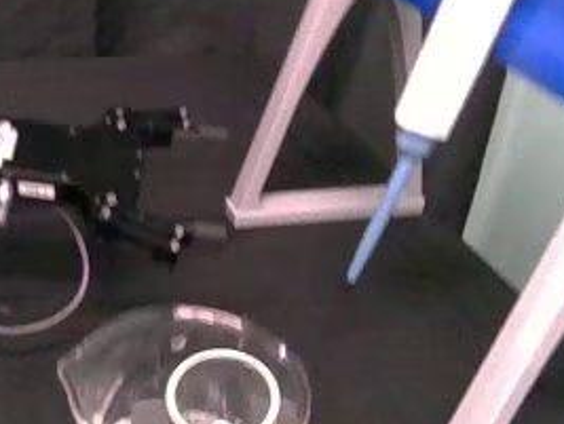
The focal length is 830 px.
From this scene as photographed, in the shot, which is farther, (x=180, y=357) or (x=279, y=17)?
(x=279, y=17)

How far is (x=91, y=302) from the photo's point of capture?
54.5 cm

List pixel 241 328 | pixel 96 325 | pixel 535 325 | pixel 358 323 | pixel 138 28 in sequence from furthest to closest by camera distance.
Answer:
1. pixel 138 28
2. pixel 358 323
3. pixel 96 325
4. pixel 535 325
5. pixel 241 328

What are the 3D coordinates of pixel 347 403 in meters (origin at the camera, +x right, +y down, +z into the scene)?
(0.037, 0.113, 0.512)

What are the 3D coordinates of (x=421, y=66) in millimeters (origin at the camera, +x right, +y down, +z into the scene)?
(70, -75, 439)

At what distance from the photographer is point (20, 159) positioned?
46.1 centimetres

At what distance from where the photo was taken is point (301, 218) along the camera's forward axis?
67.1 cm

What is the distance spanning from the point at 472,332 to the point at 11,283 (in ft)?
1.020

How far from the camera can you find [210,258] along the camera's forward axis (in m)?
0.610

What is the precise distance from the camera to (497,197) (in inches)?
42.45

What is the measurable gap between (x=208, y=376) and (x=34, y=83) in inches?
29.10

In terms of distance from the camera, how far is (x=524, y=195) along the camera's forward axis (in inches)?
40.63

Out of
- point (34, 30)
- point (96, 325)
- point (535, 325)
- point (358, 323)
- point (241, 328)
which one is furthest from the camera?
point (34, 30)

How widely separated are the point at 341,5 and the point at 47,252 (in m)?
0.270

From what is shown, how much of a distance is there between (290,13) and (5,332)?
0.607 m

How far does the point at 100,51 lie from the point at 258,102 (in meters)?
0.206

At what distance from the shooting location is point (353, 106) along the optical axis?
3.375ft

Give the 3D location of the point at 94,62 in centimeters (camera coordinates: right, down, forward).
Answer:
(-20.5, -16.4, 88.5)

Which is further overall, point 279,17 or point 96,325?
point 279,17

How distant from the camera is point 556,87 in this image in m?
0.401

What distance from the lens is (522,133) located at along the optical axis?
1.023 meters

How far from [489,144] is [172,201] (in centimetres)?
52.0

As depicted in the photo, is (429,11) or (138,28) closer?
(429,11)
